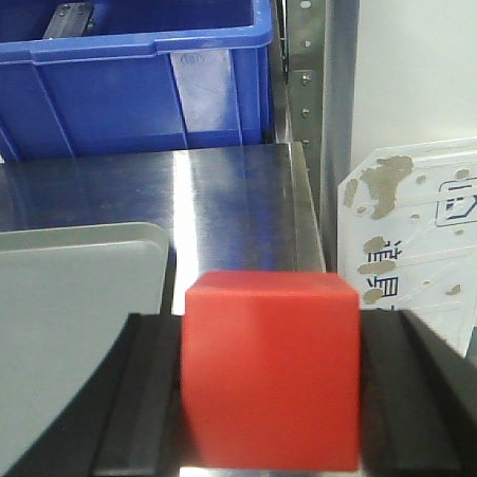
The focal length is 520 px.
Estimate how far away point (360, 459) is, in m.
0.099
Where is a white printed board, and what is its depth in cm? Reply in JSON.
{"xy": [427, 224], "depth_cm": 97.4}
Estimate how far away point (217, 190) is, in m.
0.545
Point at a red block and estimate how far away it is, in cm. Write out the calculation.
Pixel: (271, 366)
Endpoints: (181, 370), (359, 372)
Apparent span = sqrt((359 - 181)^2 + (372 - 370)^2) = 178 px
Actual span: about 3.3 cm
Distance from the camera = focal length * actual span / apparent span = 520 * 3.3 / 178 = 9.6 cm
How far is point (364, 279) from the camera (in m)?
1.047
